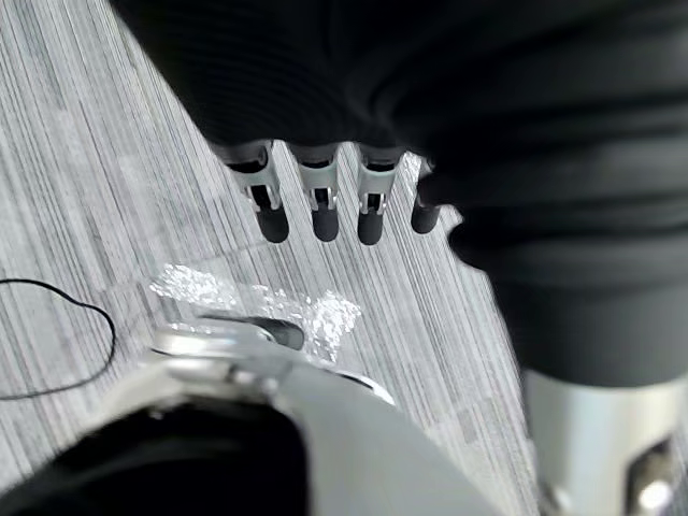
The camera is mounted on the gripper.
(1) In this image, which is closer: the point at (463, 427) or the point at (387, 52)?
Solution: The point at (387, 52) is in front.
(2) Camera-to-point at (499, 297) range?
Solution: The point at (499, 297) sits about 6.7 cm away.
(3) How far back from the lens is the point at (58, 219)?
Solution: 50.3 cm from the camera.
